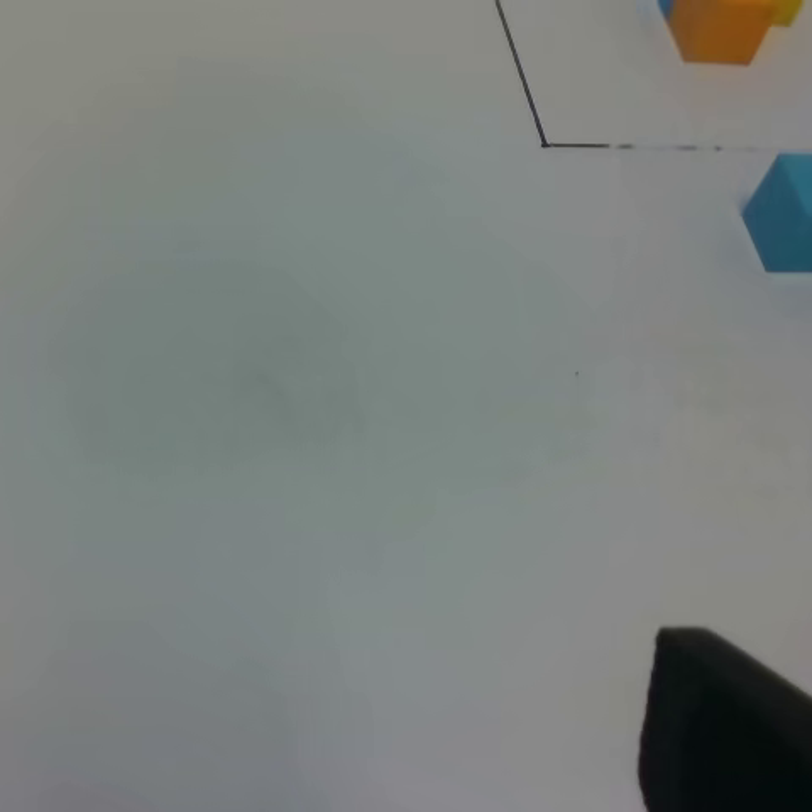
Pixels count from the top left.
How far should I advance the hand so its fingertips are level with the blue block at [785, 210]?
Approximately 36.5 centimetres

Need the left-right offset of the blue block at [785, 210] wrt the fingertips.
Right by 22.2 centimetres

